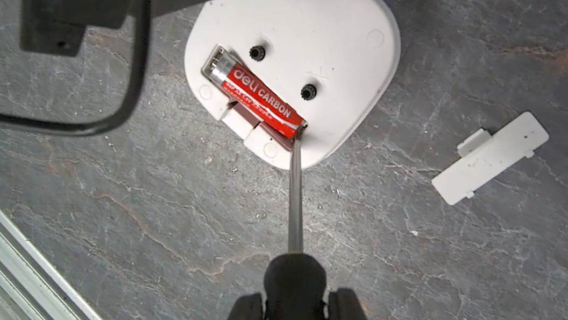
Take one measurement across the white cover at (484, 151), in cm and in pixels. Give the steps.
Physical size: about 2.4 cm
Endpoints: (473, 134), (499, 173)
Size in pixels = sqrt((499 - 473)^2 + (173 - 134)^2) = 47 px
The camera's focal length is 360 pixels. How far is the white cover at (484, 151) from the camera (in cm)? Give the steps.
Distance from the camera = focal length * physical size / size in pixels = 360 * 2.4 / 47 = 18.4 cm
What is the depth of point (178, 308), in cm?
25.7
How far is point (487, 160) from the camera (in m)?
0.186
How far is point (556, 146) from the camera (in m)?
0.178
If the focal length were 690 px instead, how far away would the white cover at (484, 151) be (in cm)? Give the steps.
Distance from the camera = focal length * physical size / size in pixels = 690 * 2.4 / 47 = 35.2 cm
